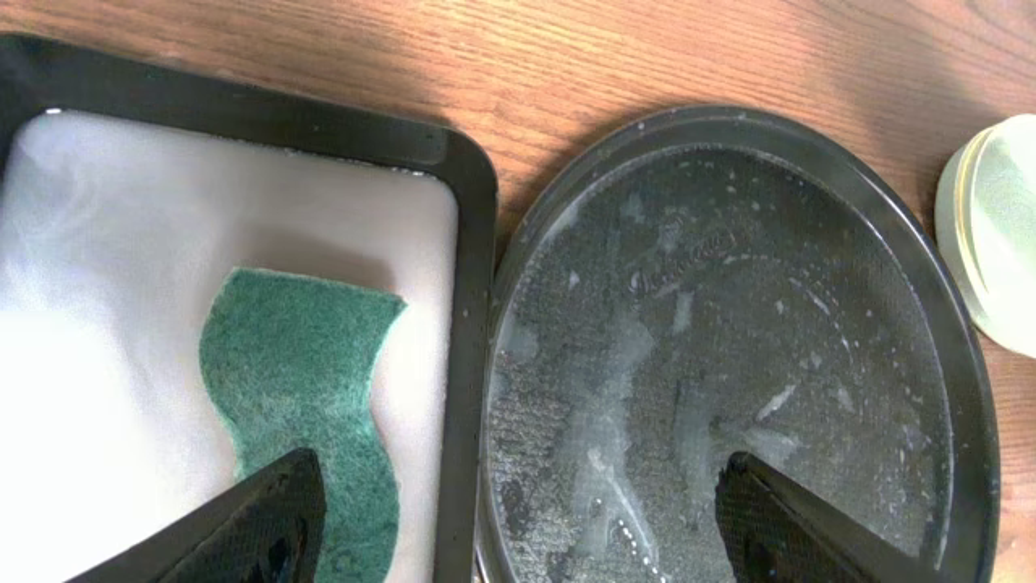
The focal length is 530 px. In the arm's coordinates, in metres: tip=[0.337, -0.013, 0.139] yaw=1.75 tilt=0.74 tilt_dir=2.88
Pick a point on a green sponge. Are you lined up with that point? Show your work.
Green sponge: at (293, 337)
Spot straight below the gripper: (398, 432)
Error right in the image ≈ -0.043 m
Error up in the image ≈ 0.035 m
Image right, in the arm's axes = (cos(yaw), sin(yaw)) = (cos(1.75), sin(1.75)) = (-0.178, 0.984)
Image up, in the arm's axes = (-sin(yaw), cos(yaw)) = (-0.984, -0.178)
Move = error right × image right + error up × image up = -0.043 × (-0.178, 0.984) + 0.035 × (-0.984, -0.178) = (-0.027, -0.049) m
New position = tip + move = (0.337, -0.013) + (-0.027, -0.049) = (0.310, -0.062) m
Distance to move = √((-0.027)² + (-0.049)²) = 0.056 m
Lined up (within 0.02 m)? 0.056 ≥ 0.02, so no
